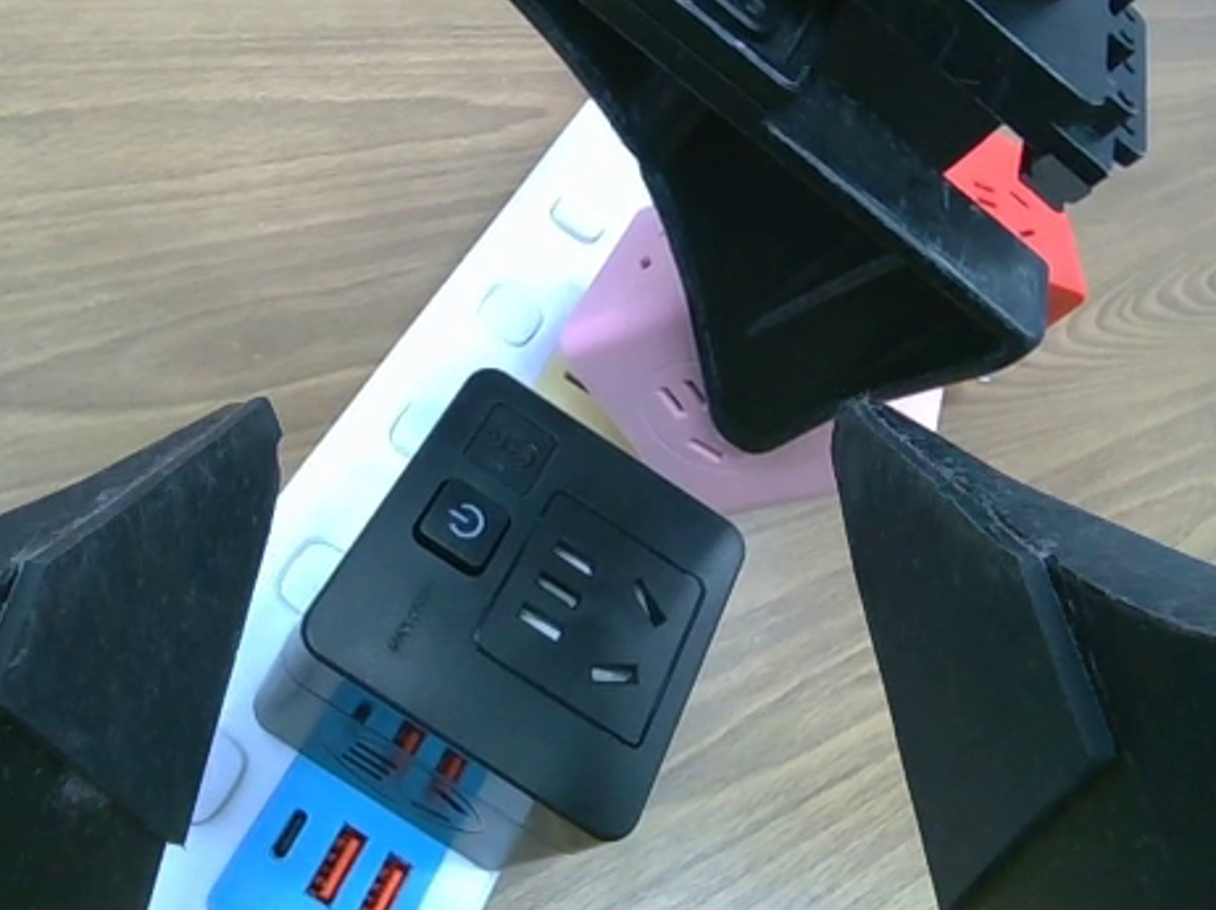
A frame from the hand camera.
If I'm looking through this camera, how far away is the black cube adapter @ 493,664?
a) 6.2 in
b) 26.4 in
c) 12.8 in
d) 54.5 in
a) 6.2 in

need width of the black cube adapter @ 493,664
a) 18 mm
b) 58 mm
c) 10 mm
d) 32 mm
b) 58 mm

